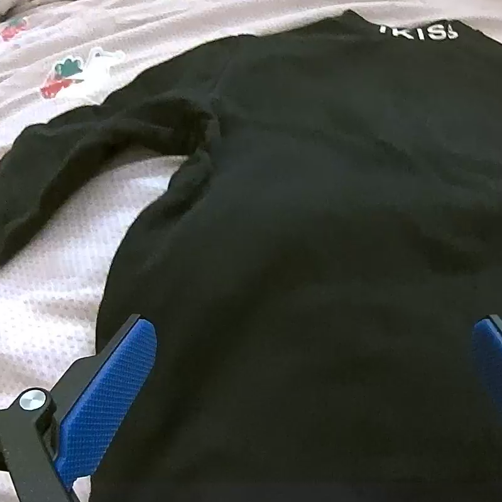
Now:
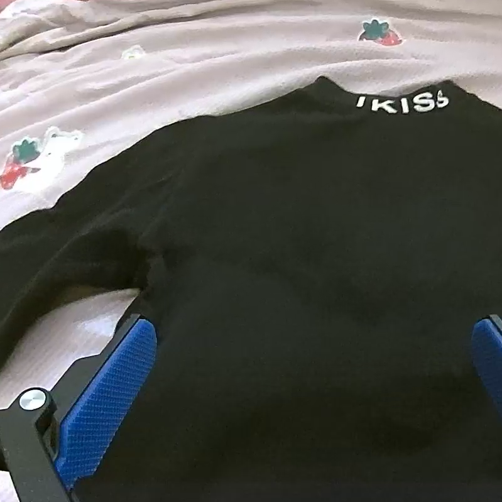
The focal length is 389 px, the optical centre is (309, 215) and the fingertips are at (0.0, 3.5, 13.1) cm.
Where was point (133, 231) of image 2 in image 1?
[191, 100]
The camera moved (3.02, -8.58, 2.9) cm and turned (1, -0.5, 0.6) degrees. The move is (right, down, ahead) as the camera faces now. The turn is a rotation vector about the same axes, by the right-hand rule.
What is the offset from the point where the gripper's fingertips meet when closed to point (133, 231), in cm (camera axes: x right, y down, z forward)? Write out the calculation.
In image 1: (191, 100)
Lens distortion: too large to triangulate
Depth by eye ≈ 23.2 cm
Right of the camera ≈ -11.4 cm
Down from the camera ≈ 1.0 cm
Offset = (right, down, depth) - fingertips = (-11.4, 1.0, 23.2) - (0.0, 3.5, 13.1) = (-11.4, -2.5, 10.1) cm
Between the fingers? no
